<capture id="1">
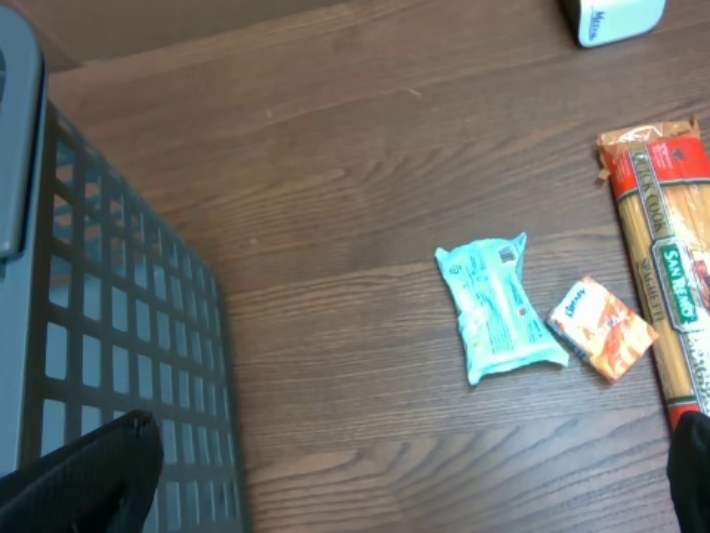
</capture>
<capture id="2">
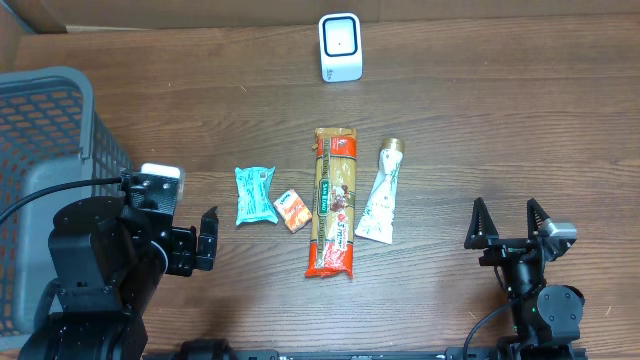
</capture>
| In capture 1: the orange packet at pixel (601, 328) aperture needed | 7.3 centimetres |
